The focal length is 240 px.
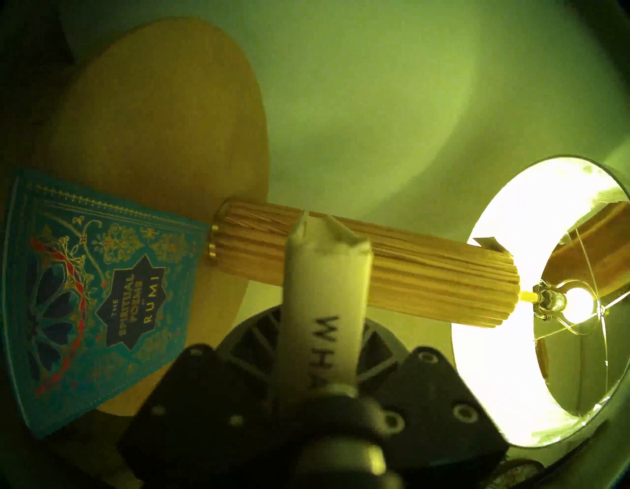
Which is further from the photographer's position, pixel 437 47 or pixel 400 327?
pixel 400 327

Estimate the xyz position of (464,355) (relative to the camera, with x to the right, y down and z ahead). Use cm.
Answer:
(33.1, 24.4, 47.7)

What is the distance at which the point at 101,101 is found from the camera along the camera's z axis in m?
0.12

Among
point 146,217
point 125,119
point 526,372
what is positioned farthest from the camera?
point 526,372

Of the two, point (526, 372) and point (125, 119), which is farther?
point (526, 372)

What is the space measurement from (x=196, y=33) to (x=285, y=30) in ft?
0.87

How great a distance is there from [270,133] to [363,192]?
1.065 ft

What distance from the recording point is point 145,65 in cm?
14.8

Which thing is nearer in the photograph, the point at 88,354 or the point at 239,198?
the point at 88,354

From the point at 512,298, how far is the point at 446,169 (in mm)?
403

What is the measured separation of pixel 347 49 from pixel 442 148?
0.30 m

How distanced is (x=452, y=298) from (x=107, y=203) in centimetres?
36.0

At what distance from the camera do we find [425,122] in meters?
0.48

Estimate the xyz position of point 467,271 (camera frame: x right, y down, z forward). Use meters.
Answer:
(0.198, 0.036, 0.290)

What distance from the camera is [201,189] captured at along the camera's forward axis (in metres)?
0.28

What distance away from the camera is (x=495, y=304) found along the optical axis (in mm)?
285

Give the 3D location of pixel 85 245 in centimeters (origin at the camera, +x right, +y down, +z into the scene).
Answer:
(-13.9, 0.1, 12.4)

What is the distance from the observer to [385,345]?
95mm

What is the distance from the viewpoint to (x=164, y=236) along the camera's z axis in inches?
7.99

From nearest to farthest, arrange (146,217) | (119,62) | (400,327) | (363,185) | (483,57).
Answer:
(119,62)
(146,217)
(483,57)
(363,185)
(400,327)

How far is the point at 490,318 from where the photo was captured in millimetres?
295

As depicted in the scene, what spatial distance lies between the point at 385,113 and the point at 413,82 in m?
0.09

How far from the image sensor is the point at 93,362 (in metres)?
0.14
